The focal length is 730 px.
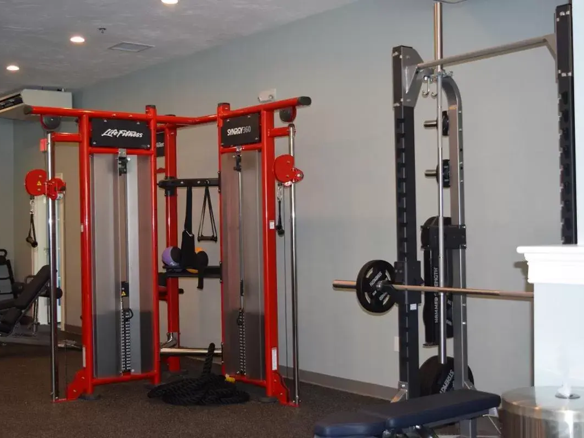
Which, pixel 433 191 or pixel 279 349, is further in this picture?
pixel 279 349

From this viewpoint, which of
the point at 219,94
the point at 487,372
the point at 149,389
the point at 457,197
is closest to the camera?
the point at 457,197

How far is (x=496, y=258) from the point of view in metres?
4.53

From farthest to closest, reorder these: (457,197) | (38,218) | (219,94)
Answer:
(38,218)
(219,94)
(457,197)

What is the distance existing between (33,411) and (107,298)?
907 millimetres

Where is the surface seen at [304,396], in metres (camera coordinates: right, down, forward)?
(0.09, 1.27, 5.27)

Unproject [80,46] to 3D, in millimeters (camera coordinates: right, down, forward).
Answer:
(-1905, -1553, 6578)

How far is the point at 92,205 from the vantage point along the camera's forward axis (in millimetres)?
5226

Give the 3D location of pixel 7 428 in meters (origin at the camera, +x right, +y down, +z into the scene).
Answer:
(-1.76, 1.29, 4.51)

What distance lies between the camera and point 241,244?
5.23 metres

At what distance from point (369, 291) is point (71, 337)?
19.2 feet

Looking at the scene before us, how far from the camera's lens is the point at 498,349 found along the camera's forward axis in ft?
14.8

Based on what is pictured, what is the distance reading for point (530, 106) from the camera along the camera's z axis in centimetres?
434

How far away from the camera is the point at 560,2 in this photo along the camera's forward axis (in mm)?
4185

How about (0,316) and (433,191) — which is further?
(0,316)

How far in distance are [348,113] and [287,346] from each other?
1940mm

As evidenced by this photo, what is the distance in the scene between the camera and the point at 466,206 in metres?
4.68

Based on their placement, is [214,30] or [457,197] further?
[214,30]

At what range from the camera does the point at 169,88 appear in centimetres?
722

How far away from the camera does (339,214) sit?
5.56m

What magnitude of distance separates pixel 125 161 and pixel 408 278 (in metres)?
2.62

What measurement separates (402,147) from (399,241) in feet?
1.48

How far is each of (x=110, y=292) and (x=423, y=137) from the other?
2469 millimetres
